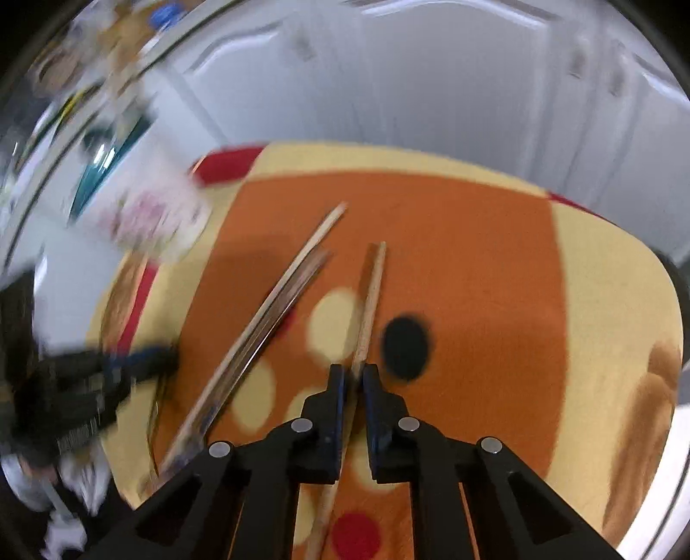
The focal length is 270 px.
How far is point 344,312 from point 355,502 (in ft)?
0.338

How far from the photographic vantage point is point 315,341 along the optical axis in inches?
5.71

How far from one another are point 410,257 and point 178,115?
0.761 metres

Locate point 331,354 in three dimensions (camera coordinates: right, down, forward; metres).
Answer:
(-0.008, 0.026, 0.140)

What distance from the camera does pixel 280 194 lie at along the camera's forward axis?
0.201 meters

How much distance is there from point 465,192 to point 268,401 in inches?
7.08

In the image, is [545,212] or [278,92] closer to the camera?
[545,212]

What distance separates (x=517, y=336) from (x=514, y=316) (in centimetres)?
1.1

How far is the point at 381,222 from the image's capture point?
16.2 centimetres

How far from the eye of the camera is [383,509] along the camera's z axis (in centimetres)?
10.2

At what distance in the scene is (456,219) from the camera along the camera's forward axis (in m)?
0.148

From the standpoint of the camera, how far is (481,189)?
15.1cm

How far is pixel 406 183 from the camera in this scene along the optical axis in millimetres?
169

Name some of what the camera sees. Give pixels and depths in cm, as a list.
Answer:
- chopstick (371,293): 14.3 cm

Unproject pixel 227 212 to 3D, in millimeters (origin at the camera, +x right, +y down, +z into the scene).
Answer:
(-111, -86, 216)

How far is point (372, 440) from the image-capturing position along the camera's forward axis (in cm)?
7.5

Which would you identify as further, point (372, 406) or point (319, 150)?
point (319, 150)

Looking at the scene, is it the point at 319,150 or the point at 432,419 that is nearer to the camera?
the point at 432,419
